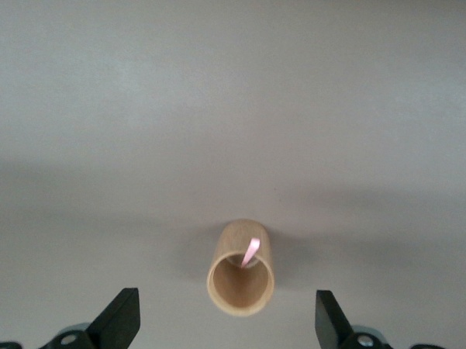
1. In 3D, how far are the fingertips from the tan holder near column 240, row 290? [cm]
Approximately 25.2 centimetres.
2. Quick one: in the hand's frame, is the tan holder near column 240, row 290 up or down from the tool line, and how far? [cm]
Down by 10.6 centimetres.
